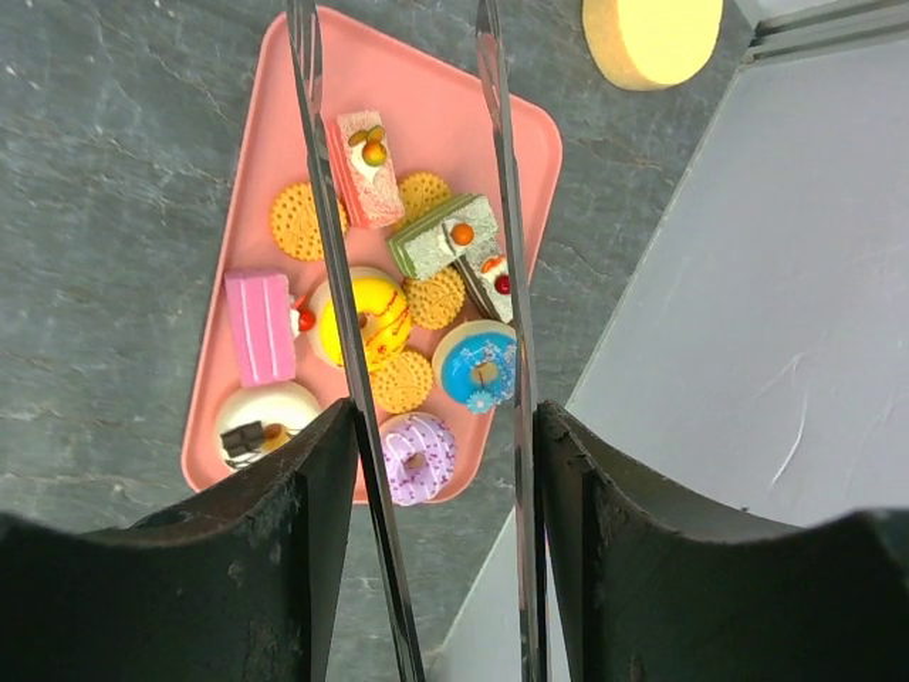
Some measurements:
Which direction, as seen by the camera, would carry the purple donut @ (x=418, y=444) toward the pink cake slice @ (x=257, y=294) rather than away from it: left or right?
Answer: Left.
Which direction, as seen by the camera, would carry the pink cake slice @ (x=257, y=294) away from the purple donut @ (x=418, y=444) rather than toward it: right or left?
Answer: Left.
